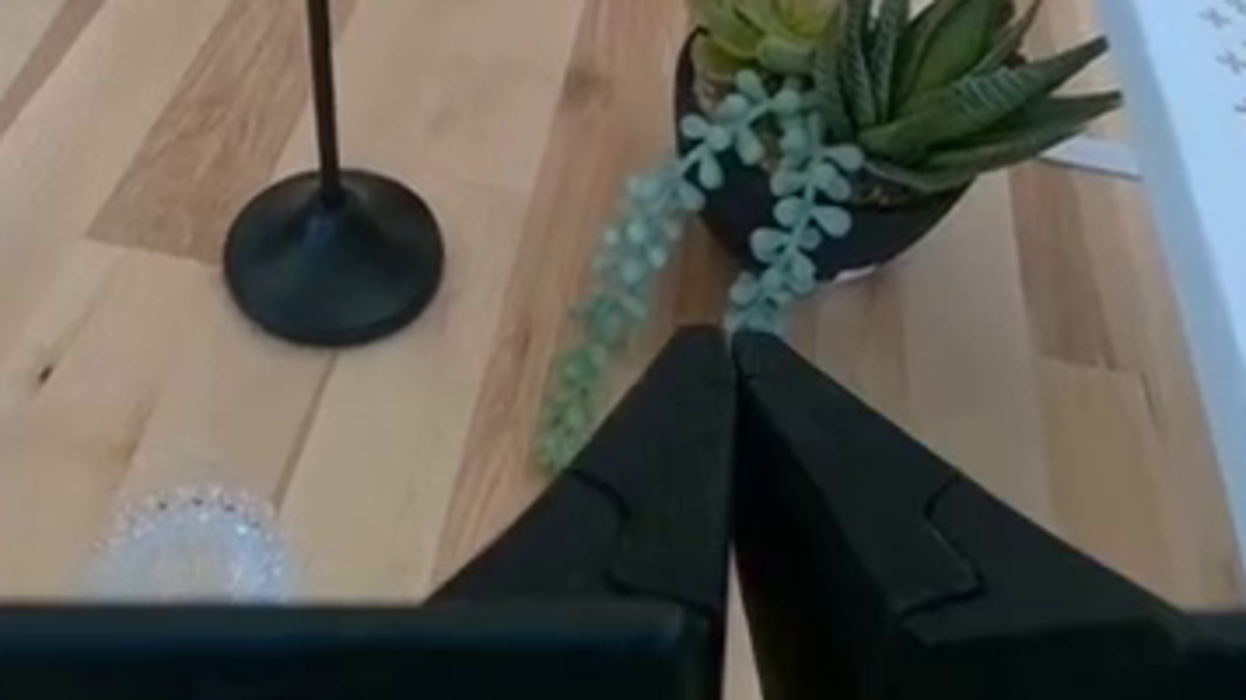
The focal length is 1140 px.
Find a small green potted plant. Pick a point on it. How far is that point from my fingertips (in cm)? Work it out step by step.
Where the fingertips would meet: pixel (732, 378), depth: about 10.9 cm
Small green potted plant: pixel (855, 103), depth: about 32.4 cm
Forward = object depth - fingertip depth = 32.4 - 10.9 = 21.5 cm
Right of the fingertips: about 5.6 cm
Down from the fingertips: about -4.1 cm
Total distance = sqrt(forward^2 + right^2 + down^2) = sqrt(21.5^2 + 5.6^2 + (-4.1)^2) = 22.6 cm
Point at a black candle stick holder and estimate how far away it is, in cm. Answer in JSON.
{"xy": [334, 257], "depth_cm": 34.5}
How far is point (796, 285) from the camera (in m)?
0.330
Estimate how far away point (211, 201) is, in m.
0.370
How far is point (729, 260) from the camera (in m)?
0.383
